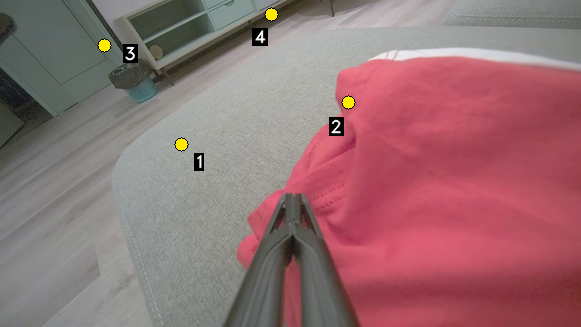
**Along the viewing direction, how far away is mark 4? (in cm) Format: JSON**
{"estimate_cm": 237.5}

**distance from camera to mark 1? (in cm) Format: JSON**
{"estimate_cm": 28.1}

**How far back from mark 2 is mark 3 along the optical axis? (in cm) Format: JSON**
{"estimate_cm": 213.8}

